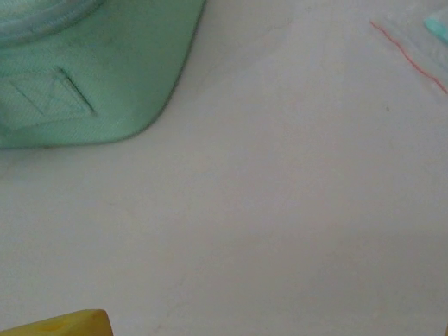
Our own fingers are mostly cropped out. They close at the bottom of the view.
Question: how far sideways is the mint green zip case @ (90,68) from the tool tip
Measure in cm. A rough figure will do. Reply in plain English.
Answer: It comes to 10 cm to the left.

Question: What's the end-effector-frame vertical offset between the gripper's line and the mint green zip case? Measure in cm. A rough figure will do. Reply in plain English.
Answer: Should be 6 cm up.

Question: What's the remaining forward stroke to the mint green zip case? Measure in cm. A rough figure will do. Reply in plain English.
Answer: Looks like 13 cm.

